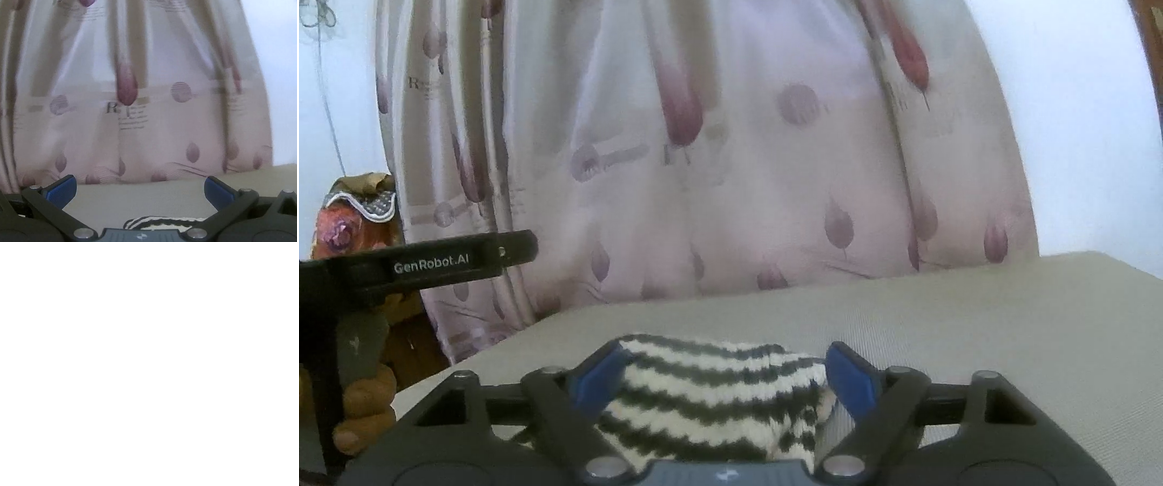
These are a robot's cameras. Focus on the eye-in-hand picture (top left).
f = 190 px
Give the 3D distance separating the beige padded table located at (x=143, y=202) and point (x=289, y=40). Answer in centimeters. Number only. 97.0
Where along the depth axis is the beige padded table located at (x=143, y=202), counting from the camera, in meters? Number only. 0.548
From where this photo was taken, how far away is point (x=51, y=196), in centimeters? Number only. 9.2
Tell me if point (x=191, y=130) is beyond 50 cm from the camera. yes
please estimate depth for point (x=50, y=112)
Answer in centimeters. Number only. 67.8
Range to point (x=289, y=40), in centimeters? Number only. 69.7
